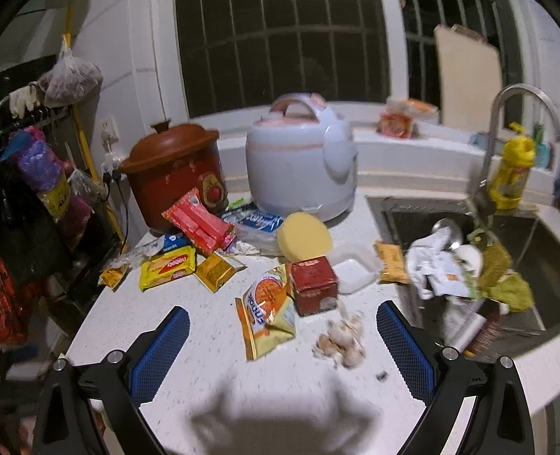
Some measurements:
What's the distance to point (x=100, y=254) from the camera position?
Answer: about 26.6 inches
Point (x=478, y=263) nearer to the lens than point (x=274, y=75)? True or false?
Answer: true
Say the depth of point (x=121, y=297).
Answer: about 12.3 inches
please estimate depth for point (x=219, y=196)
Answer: about 18.8 inches
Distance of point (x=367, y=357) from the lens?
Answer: about 8.2 inches
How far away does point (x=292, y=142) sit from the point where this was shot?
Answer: about 13.6 inches
